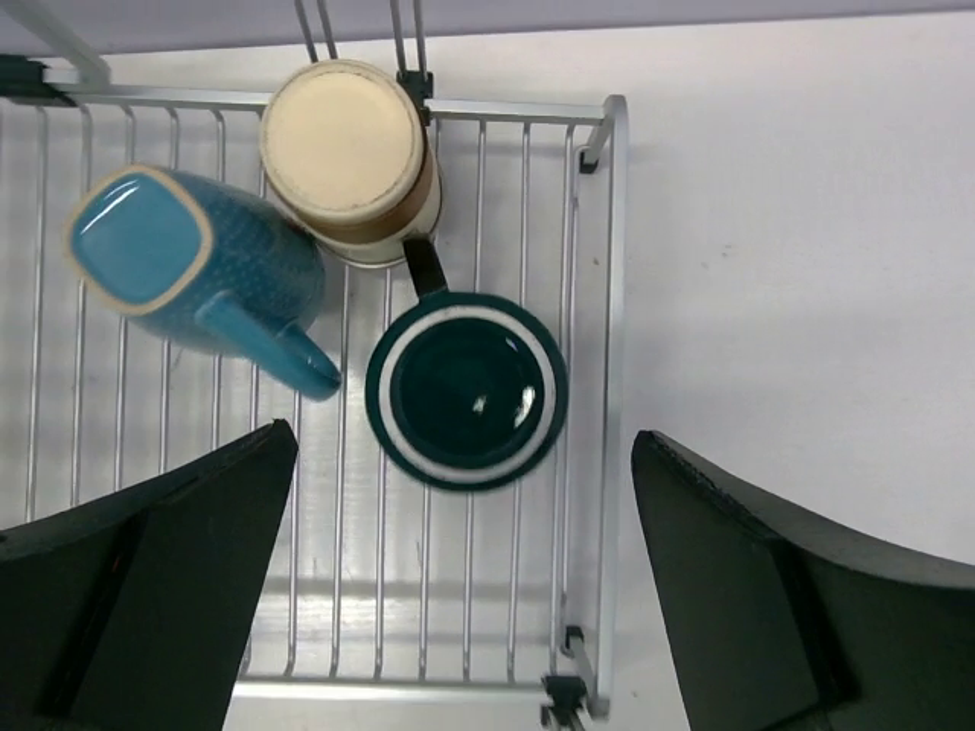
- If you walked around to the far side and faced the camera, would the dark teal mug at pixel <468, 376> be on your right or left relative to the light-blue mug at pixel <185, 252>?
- Left
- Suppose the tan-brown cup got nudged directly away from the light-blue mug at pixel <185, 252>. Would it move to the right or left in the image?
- Right
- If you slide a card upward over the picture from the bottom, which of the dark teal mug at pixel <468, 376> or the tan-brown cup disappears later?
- The tan-brown cup
